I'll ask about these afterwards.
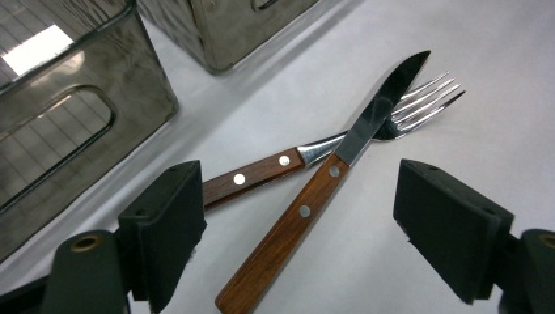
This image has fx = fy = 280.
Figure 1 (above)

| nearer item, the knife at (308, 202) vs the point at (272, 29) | The knife at (308, 202). |
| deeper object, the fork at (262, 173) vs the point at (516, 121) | The point at (516, 121). |
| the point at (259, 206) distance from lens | 0.156 meters. |
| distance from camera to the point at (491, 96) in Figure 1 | 0.189 meters. |
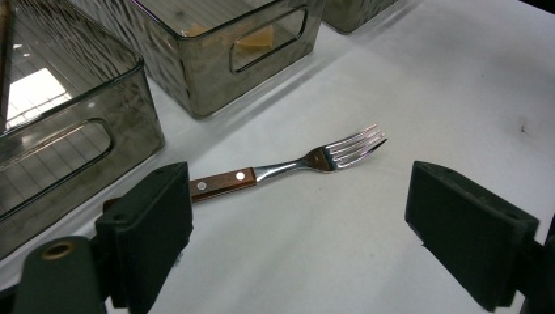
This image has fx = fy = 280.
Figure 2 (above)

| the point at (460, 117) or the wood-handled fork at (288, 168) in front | The wood-handled fork at (288, 168). |
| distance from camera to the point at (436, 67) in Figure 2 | 0.304 meters. |
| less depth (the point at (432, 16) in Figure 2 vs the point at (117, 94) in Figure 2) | The point at (117, 94) in Figure 2. |
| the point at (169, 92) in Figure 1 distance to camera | 0.159 meters. |
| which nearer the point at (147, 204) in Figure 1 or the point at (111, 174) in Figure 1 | The point at (147, 204) in Figure 1. |
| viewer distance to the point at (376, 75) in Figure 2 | 0.284 meters. |
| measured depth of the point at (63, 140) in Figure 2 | 0.201 meters. |
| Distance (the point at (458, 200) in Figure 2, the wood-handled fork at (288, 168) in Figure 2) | 0.143 meters. |
